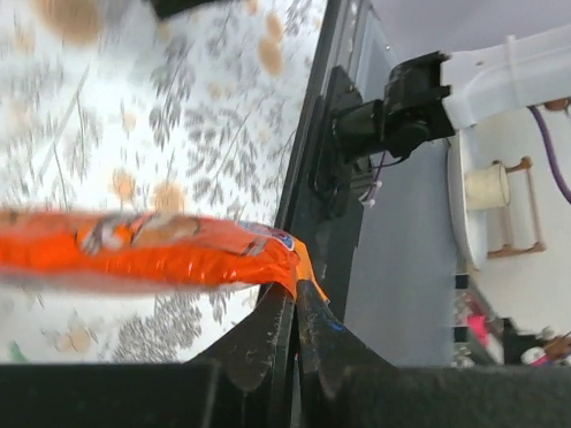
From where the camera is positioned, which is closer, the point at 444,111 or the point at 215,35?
the point at 215,35

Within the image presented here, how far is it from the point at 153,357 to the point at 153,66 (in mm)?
215

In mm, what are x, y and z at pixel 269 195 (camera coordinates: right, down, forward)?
(-15, -18, 438)

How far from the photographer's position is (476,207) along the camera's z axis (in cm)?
92.8

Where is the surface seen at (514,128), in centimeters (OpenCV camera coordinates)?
(131.0, -49.2, 255.5)

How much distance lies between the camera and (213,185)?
1.246 feet

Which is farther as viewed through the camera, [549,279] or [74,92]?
[549,279]

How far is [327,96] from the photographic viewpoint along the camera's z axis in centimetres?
55.4

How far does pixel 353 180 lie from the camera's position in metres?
0.576

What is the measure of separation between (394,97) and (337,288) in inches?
8.55

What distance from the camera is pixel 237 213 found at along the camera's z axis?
1.298 feet

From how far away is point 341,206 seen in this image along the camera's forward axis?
53.5cm

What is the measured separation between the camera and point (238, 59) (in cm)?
43.6

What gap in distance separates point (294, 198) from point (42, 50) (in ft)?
0.853

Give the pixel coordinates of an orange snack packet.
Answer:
(114,250)

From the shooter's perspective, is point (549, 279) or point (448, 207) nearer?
point (448, 207)

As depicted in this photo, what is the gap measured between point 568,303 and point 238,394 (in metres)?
2.424

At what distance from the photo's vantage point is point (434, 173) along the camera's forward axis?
86.3 centimetres
